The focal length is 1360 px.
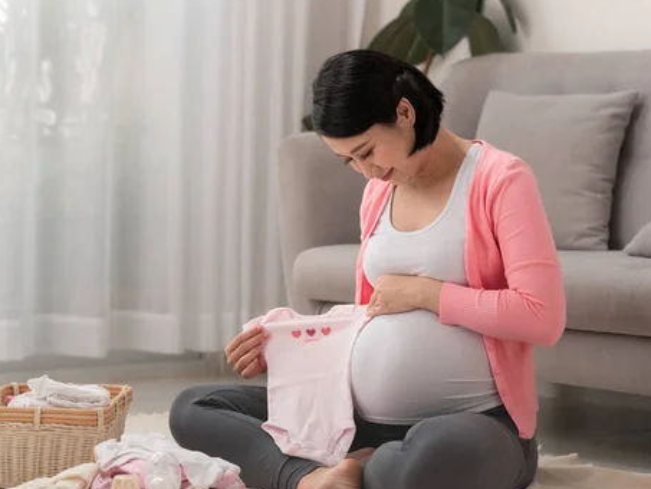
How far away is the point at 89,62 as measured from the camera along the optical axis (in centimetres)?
398

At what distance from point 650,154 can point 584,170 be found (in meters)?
0.18

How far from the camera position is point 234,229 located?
4.29 m

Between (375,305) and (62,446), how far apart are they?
627 mm

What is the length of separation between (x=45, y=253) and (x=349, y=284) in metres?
1.10

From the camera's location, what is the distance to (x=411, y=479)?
215 cm

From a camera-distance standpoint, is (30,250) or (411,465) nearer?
(411,465)

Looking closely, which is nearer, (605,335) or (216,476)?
(216,476)

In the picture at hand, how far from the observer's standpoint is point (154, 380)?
165 inches

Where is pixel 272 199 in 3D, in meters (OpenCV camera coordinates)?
(-0.17, -0.14, 4.37)

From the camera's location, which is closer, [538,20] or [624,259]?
[624,259]

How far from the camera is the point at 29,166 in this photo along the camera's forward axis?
385 centimetres

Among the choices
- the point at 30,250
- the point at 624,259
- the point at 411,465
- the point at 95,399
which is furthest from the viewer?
the point at 30,250

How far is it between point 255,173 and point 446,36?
2.41 ft

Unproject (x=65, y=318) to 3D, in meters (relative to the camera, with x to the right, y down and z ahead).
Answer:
(-0.76, 0.22, 3.98)

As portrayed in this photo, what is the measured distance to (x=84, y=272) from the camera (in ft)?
13.1

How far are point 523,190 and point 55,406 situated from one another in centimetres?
94

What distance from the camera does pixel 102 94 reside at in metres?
3.99

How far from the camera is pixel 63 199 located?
3964mm

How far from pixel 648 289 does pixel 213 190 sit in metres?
1.80

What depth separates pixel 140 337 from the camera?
4.17 meters

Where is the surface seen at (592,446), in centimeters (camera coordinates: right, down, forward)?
(62, 47, 318)

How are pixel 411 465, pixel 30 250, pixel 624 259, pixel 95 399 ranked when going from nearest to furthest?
1. pixel 411 465
2. pixel 95 399
3. pixel 624 259
4. pixel 30 250
